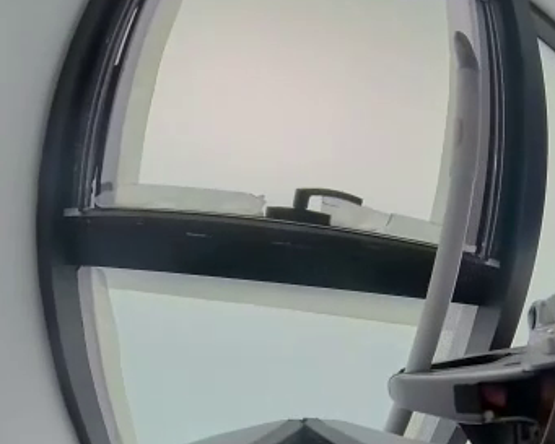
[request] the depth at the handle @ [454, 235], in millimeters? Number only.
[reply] 155
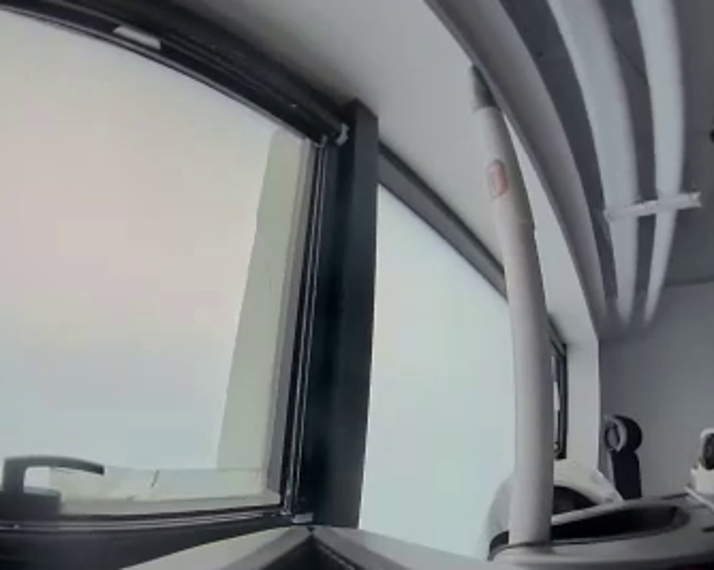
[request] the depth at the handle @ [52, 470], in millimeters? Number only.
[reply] 236
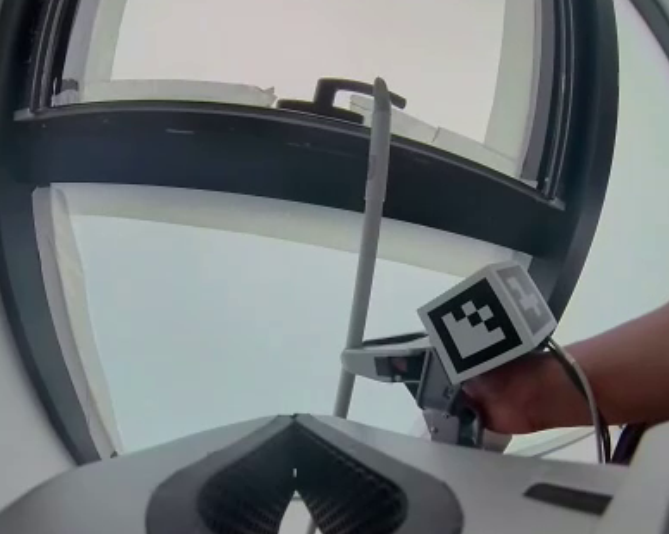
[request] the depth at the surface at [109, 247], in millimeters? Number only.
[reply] 317
